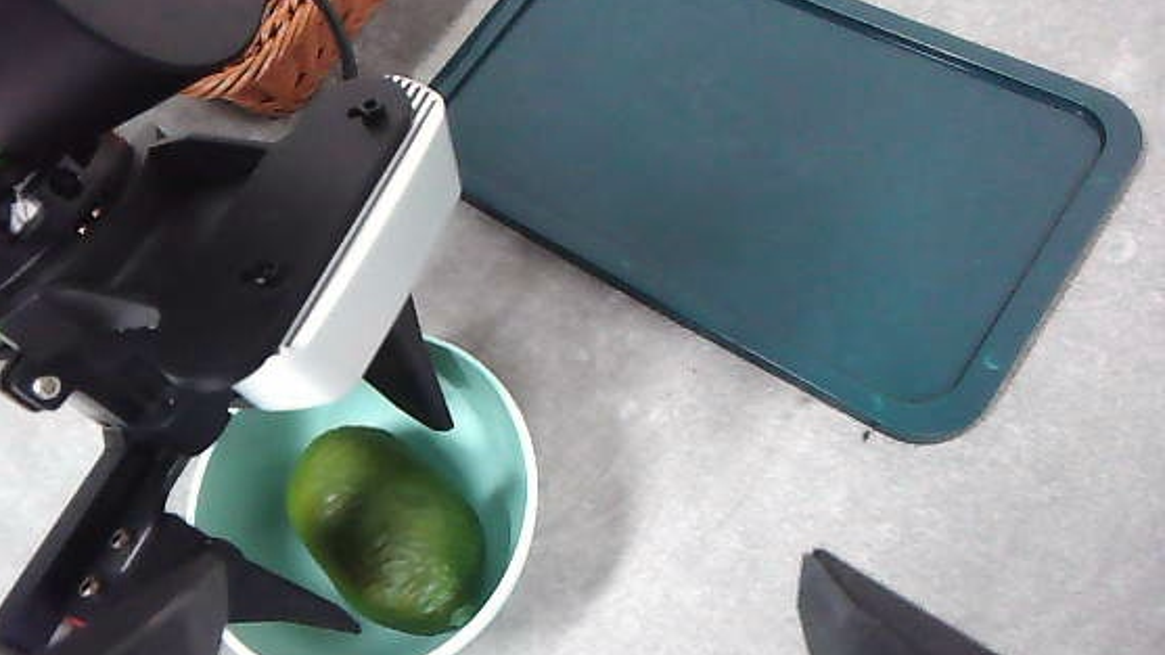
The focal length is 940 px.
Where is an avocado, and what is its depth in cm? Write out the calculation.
Pixel: (390, 528)
Opposite edges: (326, 577), (450, 484)
Size in pixels = sqrt((450 - 326)**2 + (577 - 484)**2) = 155 px
Physical size ~ 5.1 cm
Depth = focal length * physical size / size in pixels = 940 * 5.1 / 155 = 30.9 cm
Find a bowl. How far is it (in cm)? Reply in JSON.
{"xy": [513, 457], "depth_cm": 33.0}
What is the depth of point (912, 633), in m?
0.097
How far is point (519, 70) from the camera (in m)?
0.432
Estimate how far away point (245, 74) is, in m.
0.384
